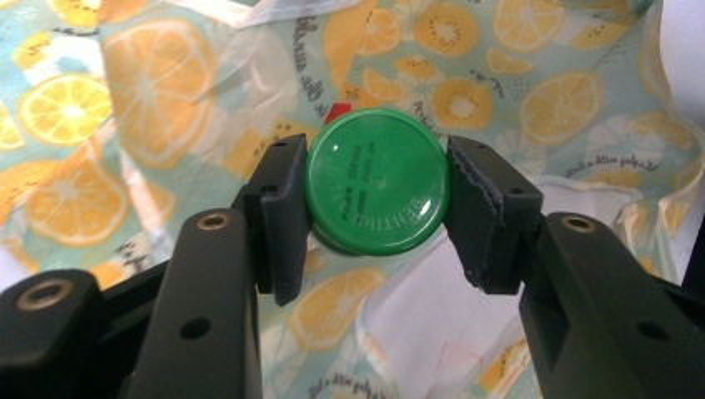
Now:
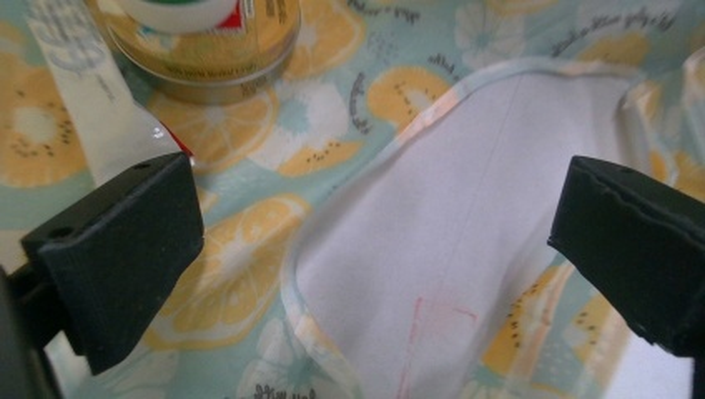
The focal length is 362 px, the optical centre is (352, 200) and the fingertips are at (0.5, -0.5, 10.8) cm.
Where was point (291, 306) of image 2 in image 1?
[359, 329]
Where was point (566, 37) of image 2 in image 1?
[576, 165]
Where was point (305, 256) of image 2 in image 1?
[374, 302]
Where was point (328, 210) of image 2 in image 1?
[396, 278]
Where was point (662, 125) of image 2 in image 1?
[646, 241]
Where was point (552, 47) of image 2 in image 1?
[566, 171]
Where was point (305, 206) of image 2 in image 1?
[384, 277]
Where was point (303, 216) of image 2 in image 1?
[382, 282]
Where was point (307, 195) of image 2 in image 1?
[385, 269]
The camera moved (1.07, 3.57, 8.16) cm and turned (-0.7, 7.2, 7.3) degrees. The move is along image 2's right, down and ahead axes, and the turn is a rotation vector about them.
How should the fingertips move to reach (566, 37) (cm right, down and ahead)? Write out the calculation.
Same point in image 1: (576, 165)
Lens distortion: small
With the camera's turn undone = (576, 165) rotated by (0.7, -7.2, -7.3) degrees = (512, 139)
Parallax in y = 139 - 37 = 102 px
Pixels from centre = 139 - 200 = -61 px
Depth = (focal length * move down - pixels from centre * move ahead) / parallax = (362 * 3.57 - (-61) * 8.16) / 102 = (1292.34 - (-497.76)) / 102 = 1790.1 / 102 = 17.6 cm
Right of the camera = (x - centre x) * depth / focal length = (566 - 352) * 17.6 / 362 = 10.4 cm
Down from the camera = (y - centre y) * depth / focal length = (37 - 200) * 17.6 / 362 = -7.9 cm
From the fingertips = (right, down, depth) - fingertips = (10.4, -7.9, 17.6) - (0.5, -0.5, 10.8) = (9.9, -7.4, 6.8) cm
Between the fingers? no
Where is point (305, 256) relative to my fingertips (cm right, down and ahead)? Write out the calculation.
Same point in image 1: (374, 302)
Lens distortion: small
With the camera's turn undone = (374, 302) rotated by (0.7, -7.2, -7.3) degrees = (341, 296)
Parallax in y = 296 - 256 = 40 px
Pixels from centre = 296 - 200 = 96 px
Depth = (focal length * move down - pixels from centre * move ahead) / parallax = (362 * 3.57 - 96 * 8.16) / 40 = (1292.34 - 783.36) / 40 = 508.98 / 40 = 12.7 cm
Right of the camera = (x - centre x) * depth / focal length = (305 - 352) * 12.7 / 362 = -1.6 cm
Down from the camera = (y - centre y) * depth / focal length = (256 - 200) * 12.7 / 362 = 2.0 cm
From the fingertips = (right, down, depth) - fingertips = (-1.6, 2.0, 12.7) - (0.5, -0.5, 10.8) = (-2.1, 2.5, 1.9) cm
Between the fingers? no
